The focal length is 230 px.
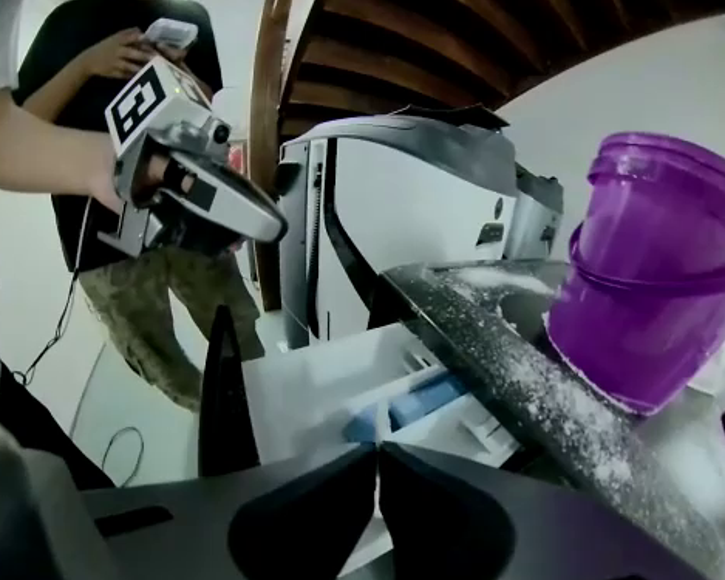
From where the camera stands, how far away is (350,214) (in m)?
0.51

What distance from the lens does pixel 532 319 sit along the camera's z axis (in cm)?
18.8

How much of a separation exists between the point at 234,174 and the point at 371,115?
4.915ft

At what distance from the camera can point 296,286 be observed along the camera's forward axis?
0.77 meters

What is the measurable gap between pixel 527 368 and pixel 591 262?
0.313 ft

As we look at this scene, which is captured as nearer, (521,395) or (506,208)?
(521,395)

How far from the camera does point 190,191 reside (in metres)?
0.16

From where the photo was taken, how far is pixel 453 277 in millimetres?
250

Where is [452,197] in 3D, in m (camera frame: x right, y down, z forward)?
(0.164, -0.177, 0.411)

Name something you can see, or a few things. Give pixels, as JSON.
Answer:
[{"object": "bucket", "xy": [667, 296]}, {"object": "black shirt", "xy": [84, 31]}, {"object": "drawer", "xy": [357, 382]}]

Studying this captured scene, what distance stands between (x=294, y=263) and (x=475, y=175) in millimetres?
564

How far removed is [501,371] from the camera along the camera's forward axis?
122 millimetres

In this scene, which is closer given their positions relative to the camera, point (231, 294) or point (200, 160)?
point (200, 160)

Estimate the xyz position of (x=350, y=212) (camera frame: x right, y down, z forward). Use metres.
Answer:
(-0.027, -0.169, 0.506)

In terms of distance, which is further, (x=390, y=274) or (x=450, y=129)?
(x=450, y=129)

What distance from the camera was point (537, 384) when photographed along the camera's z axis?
0.11 m

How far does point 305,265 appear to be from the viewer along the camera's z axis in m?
0.68

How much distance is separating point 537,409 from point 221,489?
147 mm
